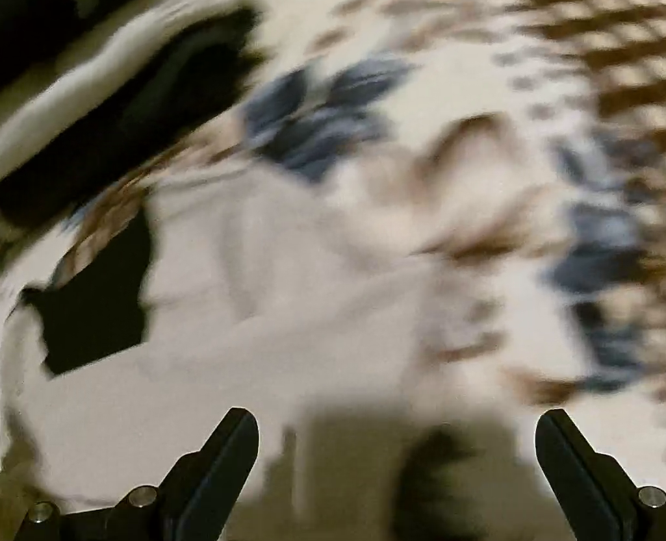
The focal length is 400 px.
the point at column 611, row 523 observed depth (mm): 50
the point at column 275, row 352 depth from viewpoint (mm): 163
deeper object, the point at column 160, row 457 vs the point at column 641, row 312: point at column 160, row 457
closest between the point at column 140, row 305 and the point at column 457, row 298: point at column 457, row 298
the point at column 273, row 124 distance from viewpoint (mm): 198
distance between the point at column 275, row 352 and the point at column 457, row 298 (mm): 77
